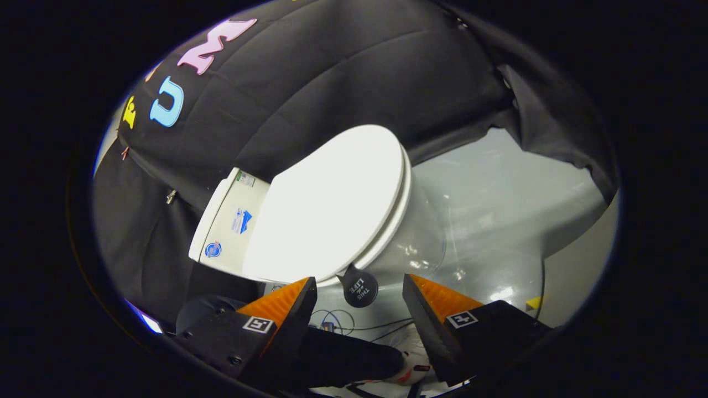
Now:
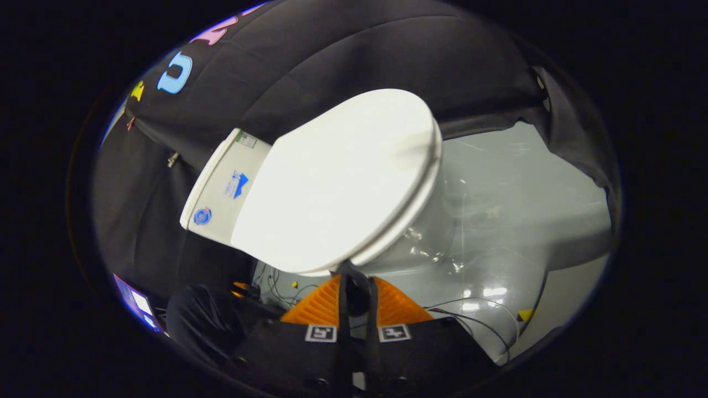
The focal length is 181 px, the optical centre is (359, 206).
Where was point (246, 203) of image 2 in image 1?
[252, 237]
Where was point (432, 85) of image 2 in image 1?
[406, 110]
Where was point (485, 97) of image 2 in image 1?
[456, 113]
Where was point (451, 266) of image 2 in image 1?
[448, 274]
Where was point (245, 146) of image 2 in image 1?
[245, 185]
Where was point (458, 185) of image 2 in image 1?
[442, 200]
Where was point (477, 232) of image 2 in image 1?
[468, 239]
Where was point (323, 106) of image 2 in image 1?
[311, 143]
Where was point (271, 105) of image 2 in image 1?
[264, 144]
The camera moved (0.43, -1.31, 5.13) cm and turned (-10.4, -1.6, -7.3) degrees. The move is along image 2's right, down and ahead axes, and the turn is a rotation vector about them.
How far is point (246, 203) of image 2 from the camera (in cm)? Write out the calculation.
Same point in image 1: (252, 237)
Lens distortion: too large to triangulate
Depth: about 40.6 cm
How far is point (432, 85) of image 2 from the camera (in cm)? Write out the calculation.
Same point in image 1: (406, 110)
Lens distortion: too large to triangulate
Depth: about 39.5 cm
